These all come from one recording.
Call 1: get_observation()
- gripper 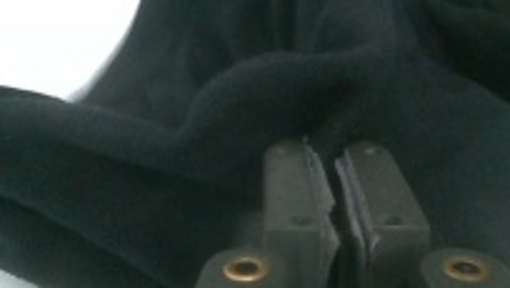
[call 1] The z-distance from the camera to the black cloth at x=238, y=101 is 130 mm.
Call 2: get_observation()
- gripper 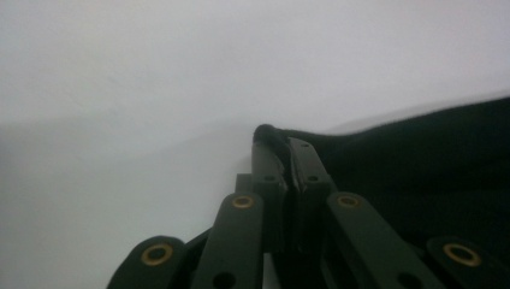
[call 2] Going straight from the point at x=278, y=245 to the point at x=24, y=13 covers 167 mm.
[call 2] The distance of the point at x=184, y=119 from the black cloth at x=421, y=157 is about 150 mm.
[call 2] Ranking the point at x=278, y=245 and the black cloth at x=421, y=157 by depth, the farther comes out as the black cloth at x=421, y=157.
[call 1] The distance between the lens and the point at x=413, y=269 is 74 mm.
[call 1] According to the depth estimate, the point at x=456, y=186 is 156 mm from the camera.
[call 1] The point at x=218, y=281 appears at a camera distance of 70 mm.
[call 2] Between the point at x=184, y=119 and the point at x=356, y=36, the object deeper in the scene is the point at x=356, y=36.
